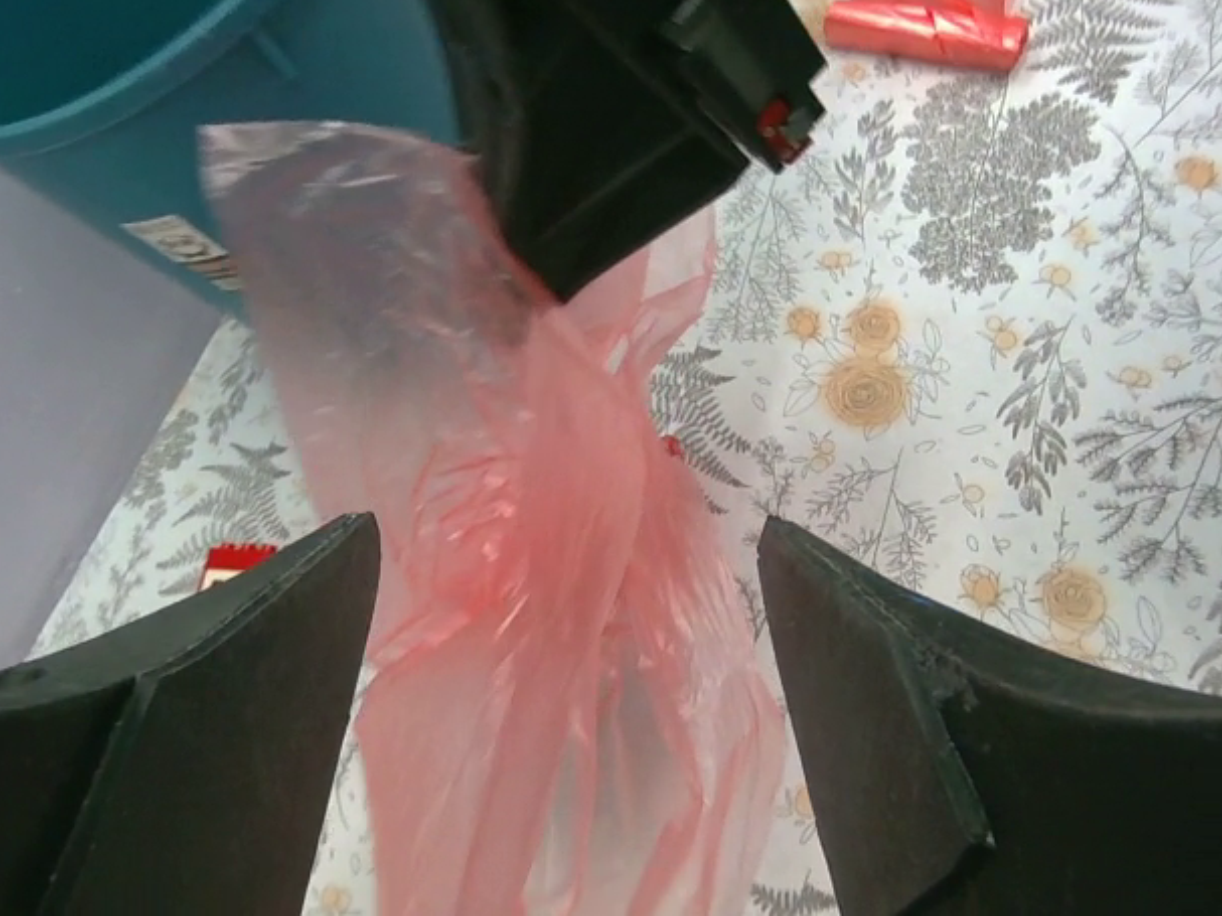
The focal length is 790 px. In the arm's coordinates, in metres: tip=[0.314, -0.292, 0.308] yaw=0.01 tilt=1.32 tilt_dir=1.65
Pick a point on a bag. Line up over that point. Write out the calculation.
Bag: at (653, 774)
Spot straight below the gripper: (737, 704)
Gap right in the picture ≈ -0.043 m
Gap up in the picture ≈ -0.033 m
Picture right, in the arm's axes = (cos(yaw), sin(yaw)) = (cos(0.01), sin(0.01)) = (1.000, 0.010)
Picture up, in the arm's axes = (-sin(yaw), cos(yaw)) = (-0.010, 1.000)
Move = gap right × picture right + gap up × picture up = -0.043 × (1.000, 0.010) + (-0.033) × (-0.010, 1.000) = (-0.043, -0.033) m
Goal = tip + move = (0.314, -0.292) + (-0.043, -0.033) = (0.271, -0.325) m
Distance to move = √((-0.043)² + (-0.033)²) = 0.054 m
Lined up already (within 0.02 m)? 0.054 ≥ 0.02, so no
